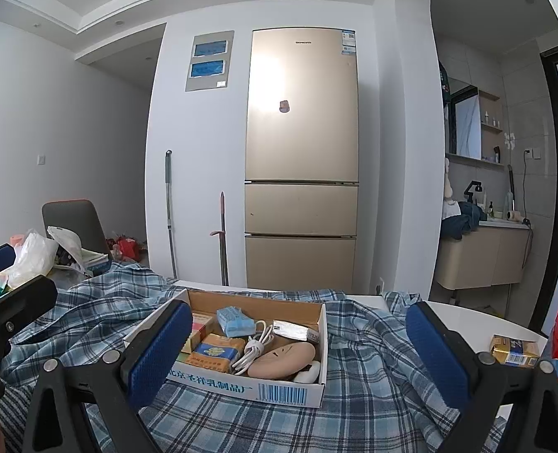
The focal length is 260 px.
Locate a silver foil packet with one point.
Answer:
(294, 330)

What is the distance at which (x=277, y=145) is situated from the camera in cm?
111.8

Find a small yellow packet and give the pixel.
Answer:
[514,351]

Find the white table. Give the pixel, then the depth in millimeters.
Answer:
[485, 319], 344 millimeters

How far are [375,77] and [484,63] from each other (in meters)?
1.106

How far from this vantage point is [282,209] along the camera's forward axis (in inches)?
45.86

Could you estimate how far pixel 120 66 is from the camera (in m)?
2.248

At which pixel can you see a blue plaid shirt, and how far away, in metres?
(281,429), 0.188 metres

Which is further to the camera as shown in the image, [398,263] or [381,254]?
[381,254]

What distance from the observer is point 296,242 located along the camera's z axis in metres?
1.180

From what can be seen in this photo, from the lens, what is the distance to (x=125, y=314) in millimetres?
351

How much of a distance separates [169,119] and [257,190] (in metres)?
1.072

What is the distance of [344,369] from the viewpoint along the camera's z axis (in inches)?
10.88

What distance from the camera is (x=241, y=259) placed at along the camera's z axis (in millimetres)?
1755

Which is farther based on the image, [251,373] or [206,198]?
[206,198]

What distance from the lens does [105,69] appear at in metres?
2.184

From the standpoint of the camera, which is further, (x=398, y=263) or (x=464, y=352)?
(x=398, y=263)

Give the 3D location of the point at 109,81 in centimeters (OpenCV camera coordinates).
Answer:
(-221.9, -184.8, 234.9)

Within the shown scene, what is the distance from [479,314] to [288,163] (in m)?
0.957

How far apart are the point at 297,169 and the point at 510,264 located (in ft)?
4.836

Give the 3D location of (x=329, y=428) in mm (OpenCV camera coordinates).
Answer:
(45, 197, 186)

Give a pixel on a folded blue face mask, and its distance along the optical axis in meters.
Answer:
(236, 321), 0.331 meters

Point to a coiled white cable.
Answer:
[257,346]
